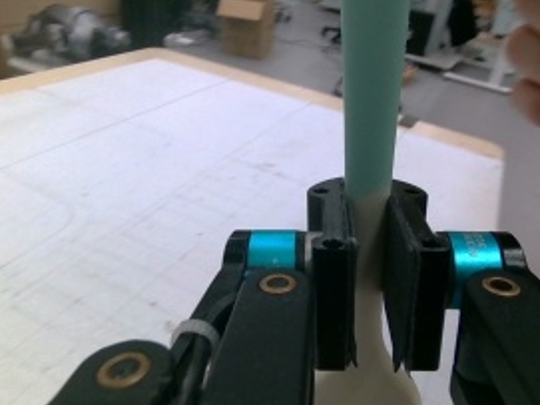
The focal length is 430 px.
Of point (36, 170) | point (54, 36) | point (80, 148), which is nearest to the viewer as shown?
point (36, 170)

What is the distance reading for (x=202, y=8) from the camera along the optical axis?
345.4 cm

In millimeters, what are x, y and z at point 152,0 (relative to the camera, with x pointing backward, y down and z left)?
(-1345, -610, 352)

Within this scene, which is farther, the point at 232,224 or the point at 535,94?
the point at 232,224

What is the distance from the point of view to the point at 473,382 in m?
0.073

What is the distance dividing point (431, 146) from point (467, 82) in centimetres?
295.2

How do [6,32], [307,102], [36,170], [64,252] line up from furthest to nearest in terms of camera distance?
[6,32] → [307,102] → [36,170] → [64,252]

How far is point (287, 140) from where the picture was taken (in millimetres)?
458

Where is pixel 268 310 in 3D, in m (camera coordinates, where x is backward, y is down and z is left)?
(-0.065, 0.016, 0.000)

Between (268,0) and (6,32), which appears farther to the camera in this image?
(268,0)

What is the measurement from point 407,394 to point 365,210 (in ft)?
0.185

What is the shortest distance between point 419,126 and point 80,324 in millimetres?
459

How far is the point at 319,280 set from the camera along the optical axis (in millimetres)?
78

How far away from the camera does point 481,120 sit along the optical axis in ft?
7.912

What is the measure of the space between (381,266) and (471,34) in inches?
159.11

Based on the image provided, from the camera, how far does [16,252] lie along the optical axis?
11.28 inches

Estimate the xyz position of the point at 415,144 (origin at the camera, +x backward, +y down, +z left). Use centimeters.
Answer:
(-48.6, -6.7, -16.9)

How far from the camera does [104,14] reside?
10.023 feet

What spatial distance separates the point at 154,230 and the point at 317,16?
421.6 cm

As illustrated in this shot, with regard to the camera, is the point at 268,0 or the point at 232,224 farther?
the point at 268,0

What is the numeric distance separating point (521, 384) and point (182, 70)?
622 millimetres

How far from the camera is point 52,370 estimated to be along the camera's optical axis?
0.220 metres

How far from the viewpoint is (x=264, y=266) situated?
8.2 centimetres
